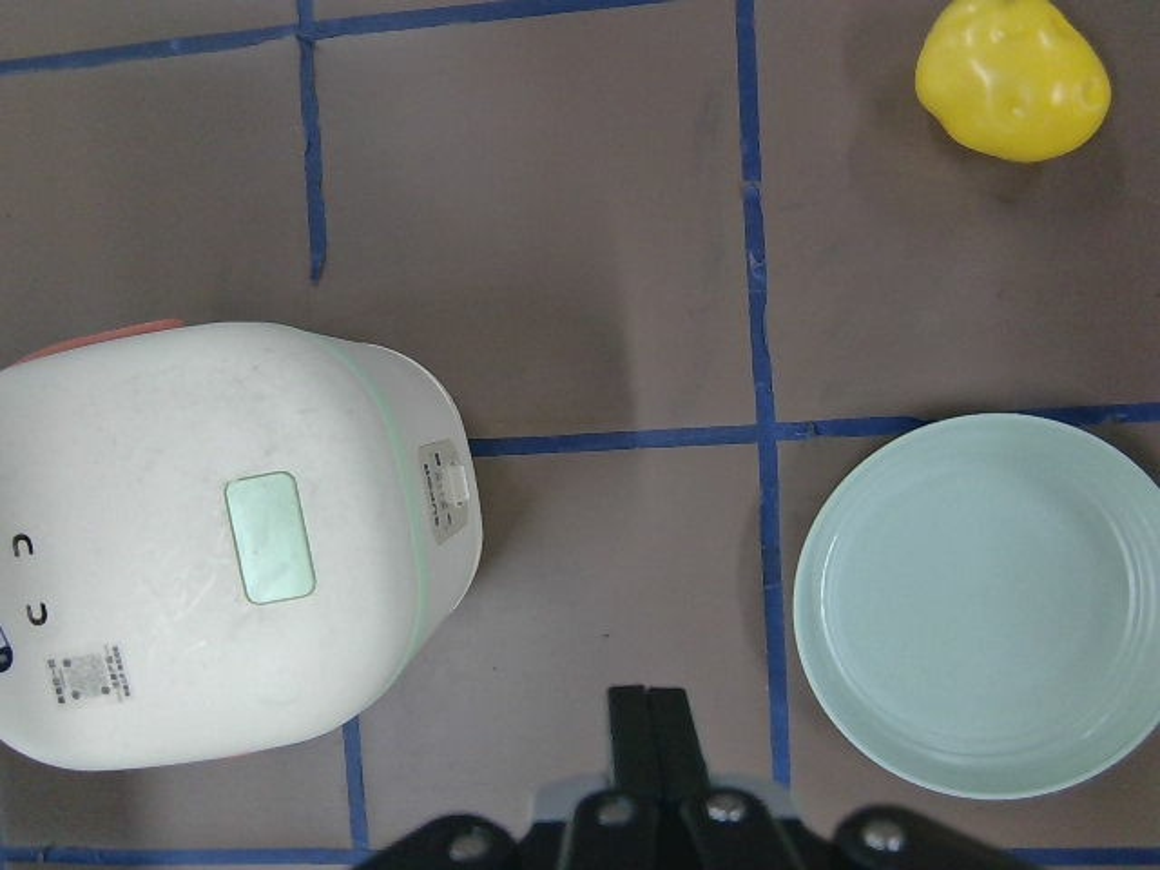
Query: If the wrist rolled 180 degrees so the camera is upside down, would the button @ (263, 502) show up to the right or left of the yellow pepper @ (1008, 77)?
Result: right
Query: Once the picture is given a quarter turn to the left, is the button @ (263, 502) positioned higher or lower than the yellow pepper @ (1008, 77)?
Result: lower
